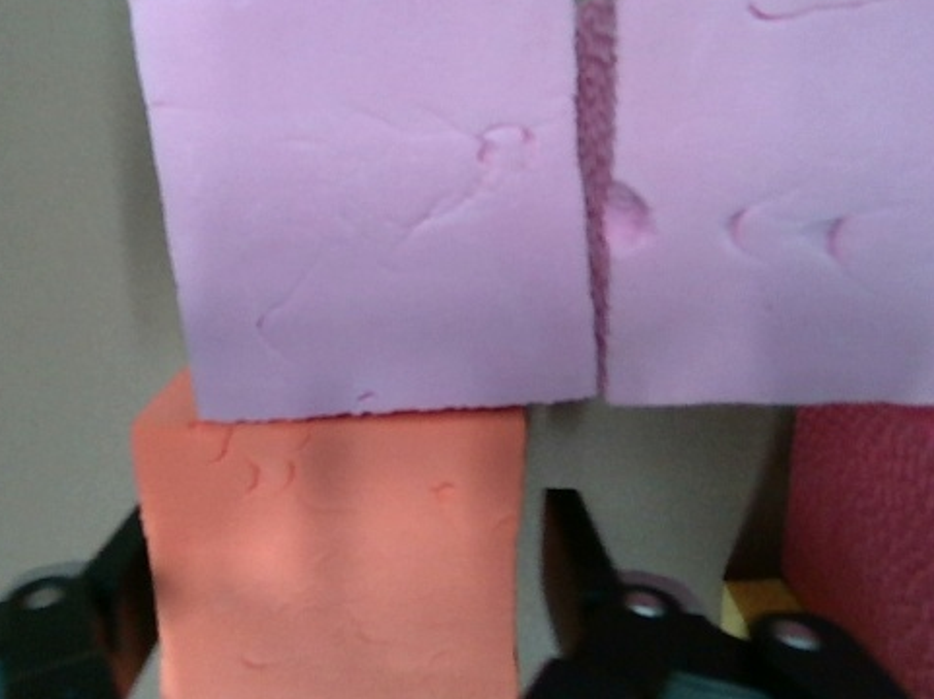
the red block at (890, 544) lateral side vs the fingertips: Right.
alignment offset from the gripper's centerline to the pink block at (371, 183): Right 0.5 cm, up 7.7 cm.
